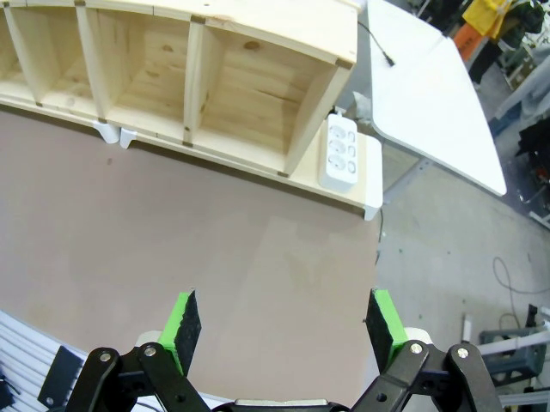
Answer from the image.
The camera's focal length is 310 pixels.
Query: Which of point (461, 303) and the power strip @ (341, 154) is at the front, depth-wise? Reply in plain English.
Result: That's the power strip @ (341, 154).
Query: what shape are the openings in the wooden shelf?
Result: roughly rectangular
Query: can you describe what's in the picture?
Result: a gripper with black and green fingers is over a plain brownish surface, with an empty wooden shelf unit, a white power strip and a white table beyond it.
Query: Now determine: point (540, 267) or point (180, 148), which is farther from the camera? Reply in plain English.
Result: That would be point (540, 267).
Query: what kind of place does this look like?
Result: a workshop or lab
